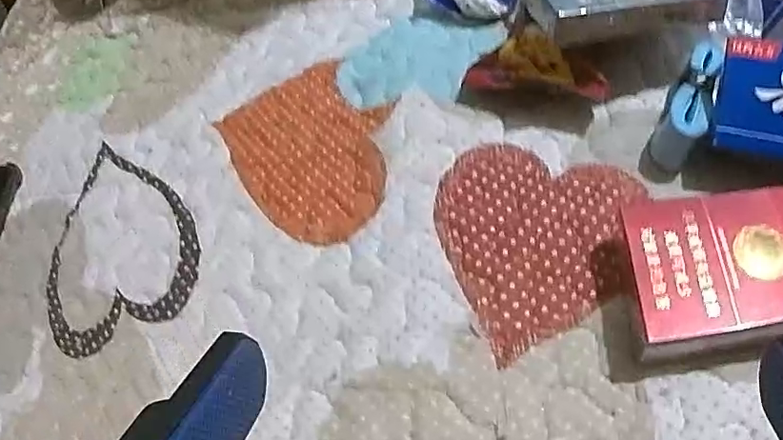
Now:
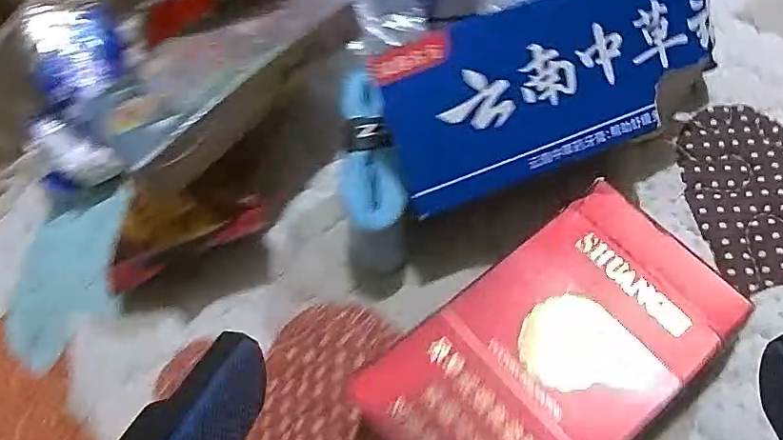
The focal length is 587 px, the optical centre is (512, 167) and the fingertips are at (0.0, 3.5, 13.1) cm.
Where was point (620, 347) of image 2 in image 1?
out of view
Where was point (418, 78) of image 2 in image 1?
[754, 61]
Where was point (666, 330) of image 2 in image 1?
out of view
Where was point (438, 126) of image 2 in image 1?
[752, 95]
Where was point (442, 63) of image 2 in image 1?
[772, 60]
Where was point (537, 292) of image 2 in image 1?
[758, 218]
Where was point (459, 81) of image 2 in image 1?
[777, 76]
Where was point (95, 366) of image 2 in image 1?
[412, 124]
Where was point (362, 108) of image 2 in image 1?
[701, 64]
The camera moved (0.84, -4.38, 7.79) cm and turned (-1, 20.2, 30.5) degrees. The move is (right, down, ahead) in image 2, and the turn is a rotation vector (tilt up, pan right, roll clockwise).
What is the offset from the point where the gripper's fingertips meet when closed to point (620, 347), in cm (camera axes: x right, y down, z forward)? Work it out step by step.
Match in image 1: out of view, so can't triangulate
Depth ≈ 12.7 cm
Right of the camera ≈ 2.4 cm
Down from the camera ≈ 4.1 cm
Offset = (right, down, depth) − fingertips = (2.4, 4.1, 12.7) − (0.0, 3.5, 13.1) = (2.4, 0.6, -0.4) cm
Would closing now pinch that exact spot? maybe
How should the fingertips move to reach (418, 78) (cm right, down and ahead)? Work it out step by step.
Match in image 1: (754, 61)
Lens distortion: too large to triangulate
Depth ≈ 14.7 cm
Right of the camera = (x − centre x) × depth ÷ focal length = (418 − 512) × 14.7 ÷ 587 = -2.4 cm
Down from the camera = (y − centre y) × depth ÷ focal length = (78 − 167) × 14.7 ÷ 587 = -2.2 cm
Offset = (right, down, depth) − fingertips = (-2.4, -2.2, 14.7) − (0.0, 3.5, 13.1) = (-2.4, -5.7, 1.6) cm
Would closing now pinch that exact spot? no
